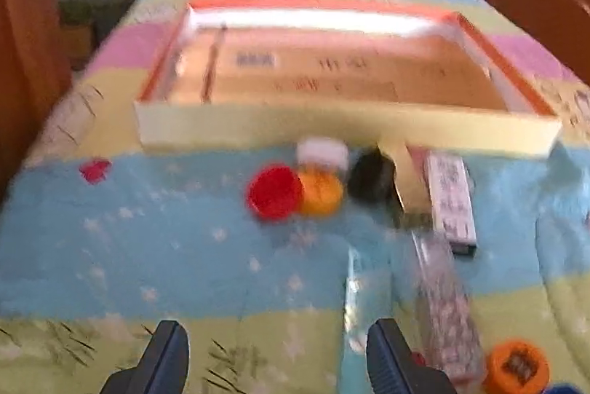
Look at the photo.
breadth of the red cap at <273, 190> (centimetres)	3.2
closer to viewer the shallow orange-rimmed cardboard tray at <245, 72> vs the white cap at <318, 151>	white cap
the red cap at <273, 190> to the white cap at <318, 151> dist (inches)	1.4
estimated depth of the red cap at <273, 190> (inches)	9.6
